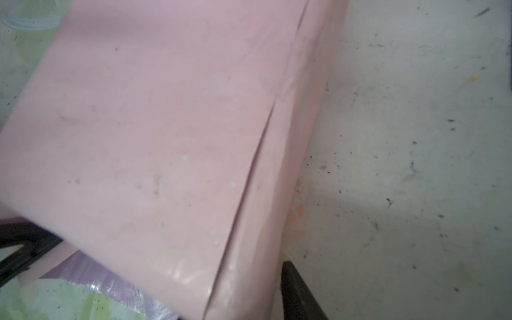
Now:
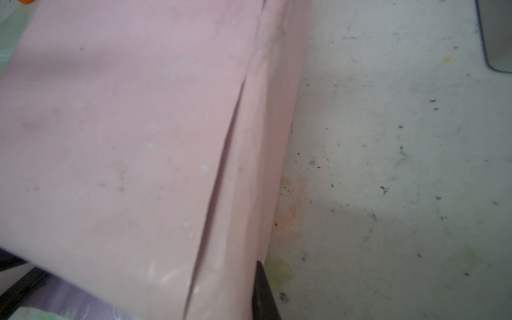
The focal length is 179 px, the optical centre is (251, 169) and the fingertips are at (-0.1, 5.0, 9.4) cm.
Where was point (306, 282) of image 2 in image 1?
[305, 277]
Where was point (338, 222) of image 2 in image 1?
[341, 226]
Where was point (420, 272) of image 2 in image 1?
[412, 282]
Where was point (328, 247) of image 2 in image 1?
[329, 248]
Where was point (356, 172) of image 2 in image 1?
[364, 182]
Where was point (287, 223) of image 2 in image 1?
[292, 221]
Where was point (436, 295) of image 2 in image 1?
[425, 305]
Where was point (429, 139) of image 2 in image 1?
[441, 158]
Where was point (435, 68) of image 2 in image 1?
[458, 87]
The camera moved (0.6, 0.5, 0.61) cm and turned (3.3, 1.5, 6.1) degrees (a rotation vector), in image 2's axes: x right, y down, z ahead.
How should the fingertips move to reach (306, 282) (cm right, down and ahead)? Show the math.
Same point in image 1: (305, 277)
Lens distortion: small
Without the rotation = (305, 277) rotated by (-3.3, -1.5, -6.1) degrees = (314, 284)
Parallax in x = 314 - 306 = 8 px, too small to triangulate
Depth by eye ~ 10.5 cm
Right of the camera ~ 3.2 cm
Down from the camera ~ 6.2 cm
From the fingertips = (right, down, depth) - fingertips = (3.2, 6.2, 10.5) - (-0.1, 5.0, 9.4) = (3.3, 1.2, 1.1) cm
Would the fingertips close on that exact spot? maybe
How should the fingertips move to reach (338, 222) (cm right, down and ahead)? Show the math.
Same point in image 1: (341, 226)
Lens distortion: small
Without the rotation = (341, 226) rotated by (-3.3, -1.5, -6.1) degrees = (343, 227)
Parallax in x = 343 - 338 = 5 px, too small to triangulate
Depth by eye ~ 10.9 cm
Right of the camera ~ 5.3 cm
Down from the camera ~ 3.0 cm
From the fingertips = (right, down, depth) - fingertips = (5.3, 3.0, 10.9) - (-0.1, 5.0, 9.4) = (5.4, -2.0, 1.5) cm
Would the fingertips close on that exact spot? no
